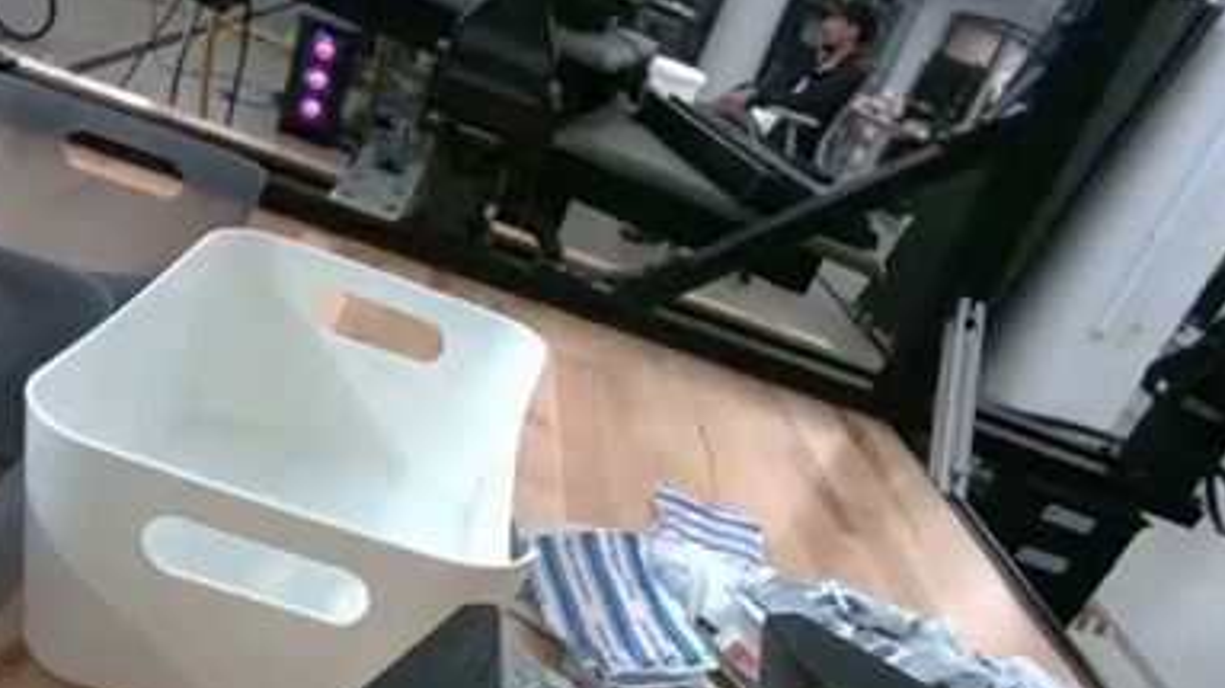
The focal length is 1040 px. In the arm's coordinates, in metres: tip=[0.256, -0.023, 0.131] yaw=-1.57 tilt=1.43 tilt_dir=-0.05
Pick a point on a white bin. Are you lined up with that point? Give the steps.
White bin: at (267, 465)
Going straight down, the gripper lands: below the image
Error right in the image ≈ -0.075 m
Error up in the image ≈ 0.300 m
Image right, in the arm's axes = (cos(yaw), sin(yaw)) = (cos(-1.57), sin(-1.57)) = (0.001, -1.000)
Image up, in the arm's axes = (-sin(yaw), cos(yaw)) = (1.000, 0.001)
Move = error right × image right + error up × image up = -0.075 × (0.001, -1.000) + 0.300 × (1.000, 0.001) = (0.300, 0.075) m
New position = tip + move = (0.256, -0.023) + (0.300, 0.075) = (0.556, 0.052) m
Distance to move = √(0.300² + 0.075²) = 0.309 m
Lined up (within 0.02 m)? 0.309 ≥ 0.02, so no
